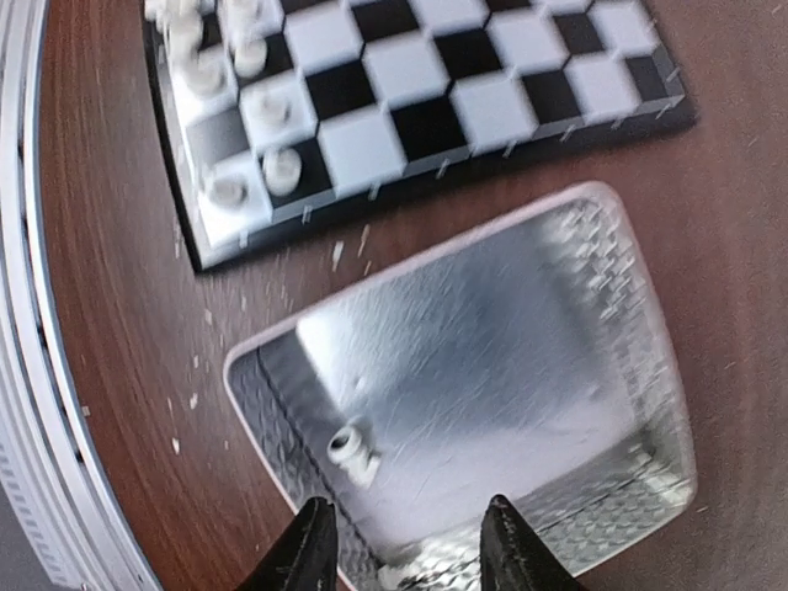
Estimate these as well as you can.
* **TCP approach offset of the white pawn near (280, 163) (metres):** 0.121
* **sideways offset of the white pawn near (280, 163) from fingertips (metres; positive means left):** 0.055
* **hand-cam up/down offset from the gripper's centerline to the white pawn near (280, 163) (metres; use signs: + is up):** 0.069
